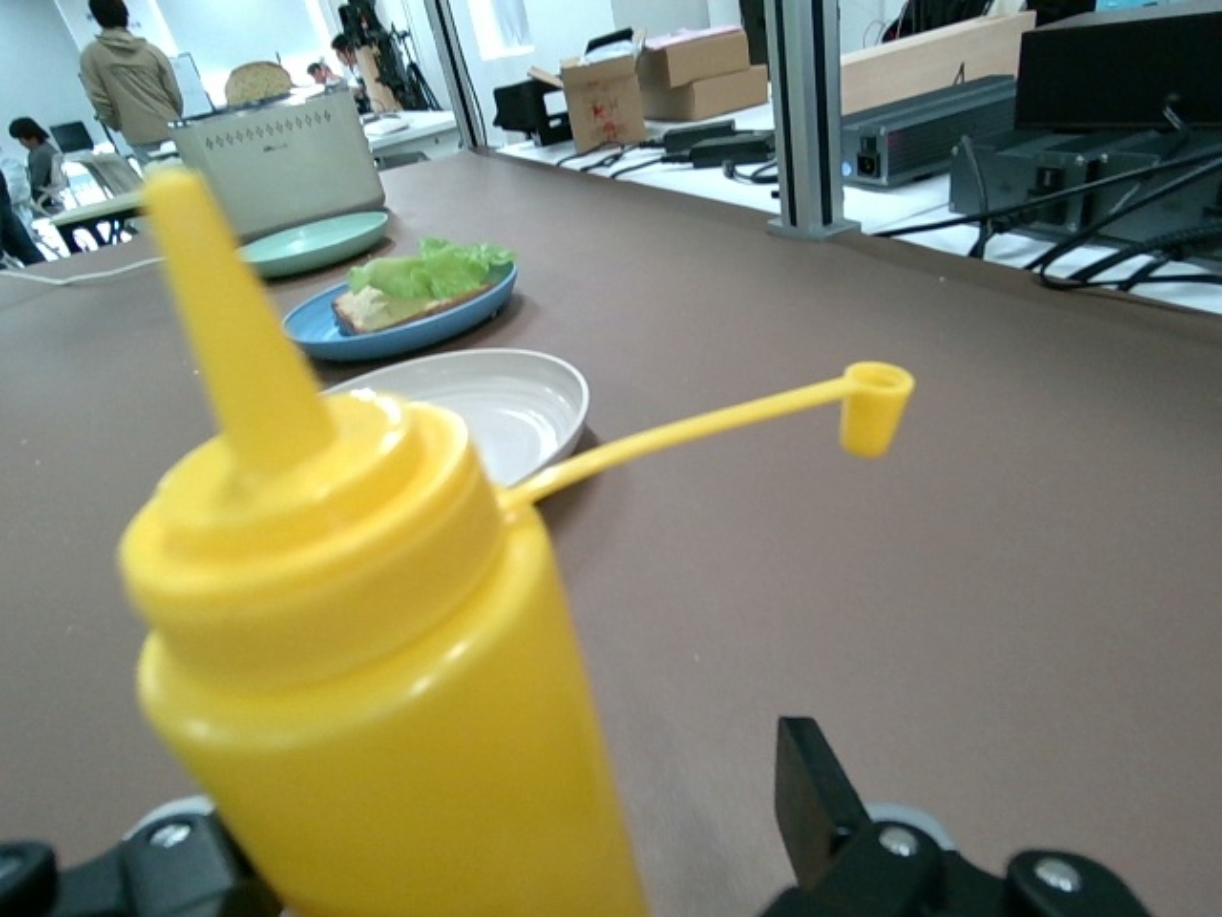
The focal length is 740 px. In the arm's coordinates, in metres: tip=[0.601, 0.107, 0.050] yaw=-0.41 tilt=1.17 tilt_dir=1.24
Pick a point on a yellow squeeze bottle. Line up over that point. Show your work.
Yellow squeeze bottle: pixel (363, 677)
Going straight down, the gripper lands at: (614, 867)
Error right in the image ≈ 0.003 m
Error up in the image ≈ -0.063 m, ignoring height (the point only appears above the landing spot because of the viewpoint)
Image right, in the arm's axes = (cos(yaw), sin(yaw)) = (cos(-0.41), sin(-0.41)) = (0.917, -0.399)
Image up, in the arm's axes = (-sin(yaw), cos(yaw)) = (0.399, 0.917)
Move = error right * image right + error up * image up = 0.003 * (0.917, -0.399) + (-0.063) * (0.399, 0.917) = (-0.022, -0.059) m
New position = tip + move = (0.601, 0.107) + (-0.022, -0.059) = (0.579, 0.048) m
Distance to move = sqrt((-0.022)^2 + (-0.059)^2) = 0.063 m
Lined up already (within 0.02 m)? 0.063 >= 0.02, so no
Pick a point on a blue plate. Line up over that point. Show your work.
Blue plate: pixel (422, 335)
Going straight down, the gripper lands at: (614, 867)
Error right in the image ≈ -0.132 m
Error up in the image ≈ 0.403 m
Image right, in the arm's axes = (cos(yaw), sin(yaw)) = (cos(-0.41), sin(-0.41)) = (0.917, -0.399)
Image up, in the arm's axes = (-sin(yaw), cos(yaw)) = (0.399, 0.917)
Move = error right * image right + error up * image up = -0.132 * (0.917, -0.399) + 0.403 * (0.399, 0.917) = (0.040, 0.422) m
New position = tip + move = (0.601, 0.107) + (0.040, 0.422) = (0.641, 0.529) m
Distance to move = sqrt(0.040^2 + 0.422^2) = 0.424 m
Lined up already (within 0.02 m)? 0.424 >= 0.02, so no
